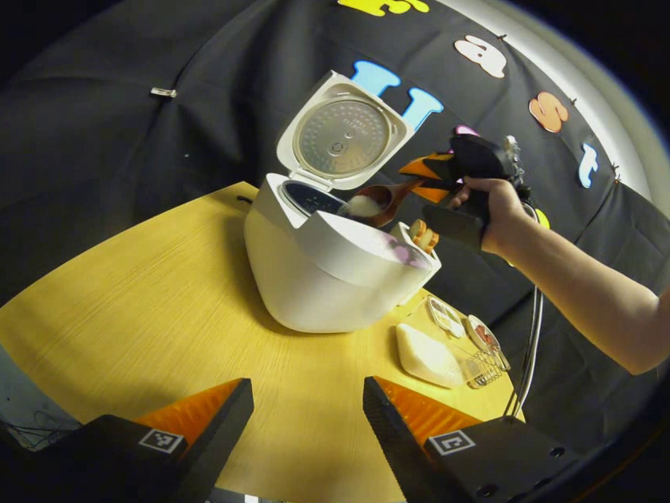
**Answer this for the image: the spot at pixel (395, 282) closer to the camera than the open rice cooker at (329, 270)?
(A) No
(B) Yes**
A

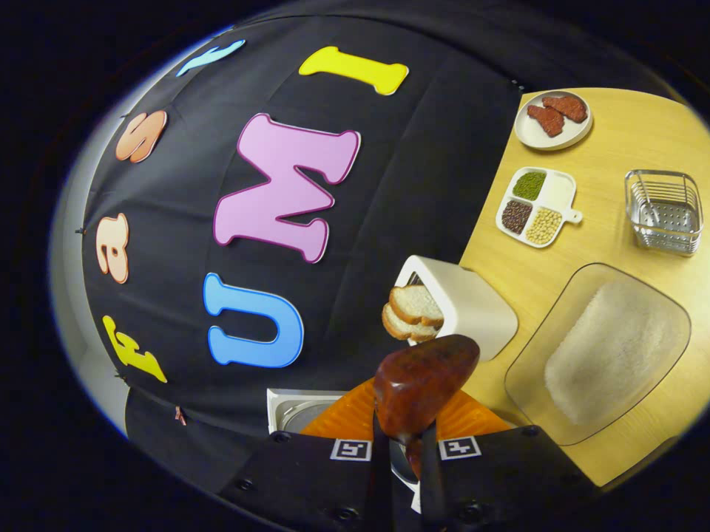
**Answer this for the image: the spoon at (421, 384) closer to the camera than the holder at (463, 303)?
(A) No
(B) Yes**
B

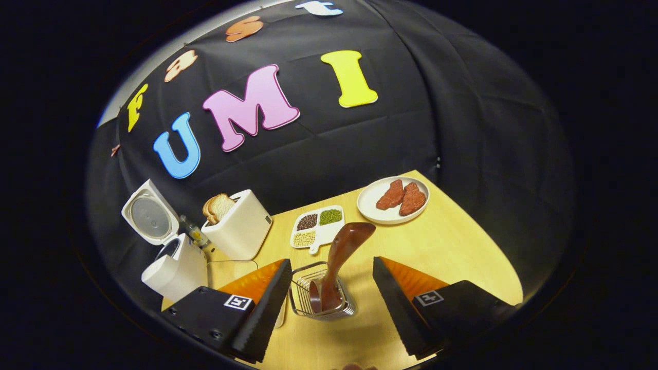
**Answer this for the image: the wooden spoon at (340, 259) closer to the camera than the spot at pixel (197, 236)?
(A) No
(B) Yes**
B

